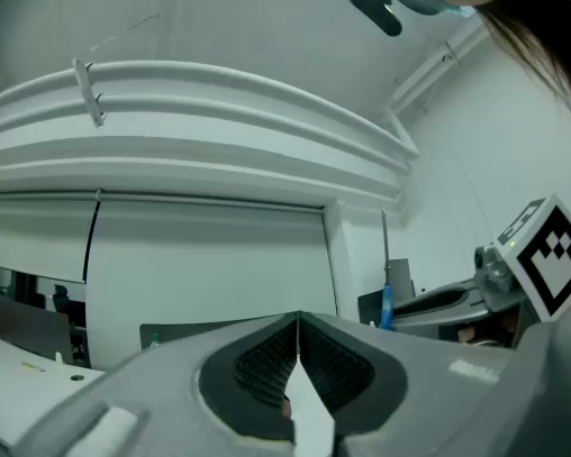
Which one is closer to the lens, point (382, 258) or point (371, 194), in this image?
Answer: Point (382, 258).
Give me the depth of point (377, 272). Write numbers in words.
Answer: Four feet.
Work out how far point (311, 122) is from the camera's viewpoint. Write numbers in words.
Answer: Five feet.
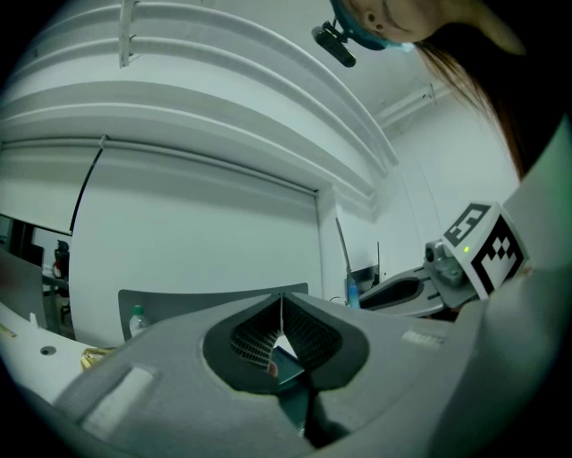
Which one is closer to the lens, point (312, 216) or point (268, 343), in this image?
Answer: Point (268, 343).
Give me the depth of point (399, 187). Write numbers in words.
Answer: Five feet.
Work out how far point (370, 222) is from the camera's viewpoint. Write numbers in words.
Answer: Six feet.
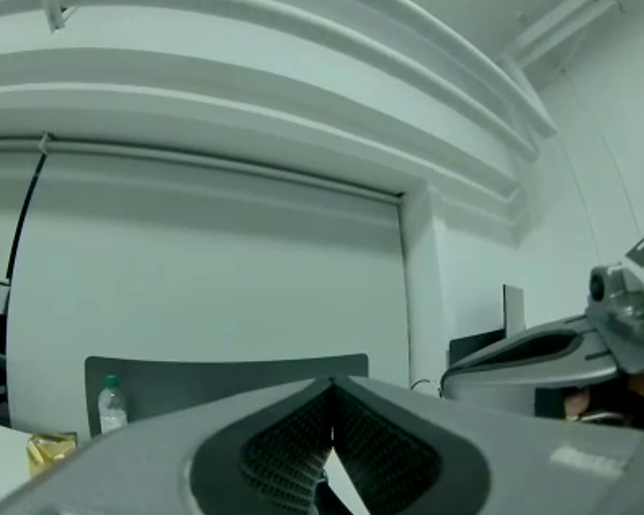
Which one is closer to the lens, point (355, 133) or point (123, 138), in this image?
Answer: Point (123, 138).
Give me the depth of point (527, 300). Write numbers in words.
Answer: Five feet.
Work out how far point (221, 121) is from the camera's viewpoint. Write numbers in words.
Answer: Three feet.
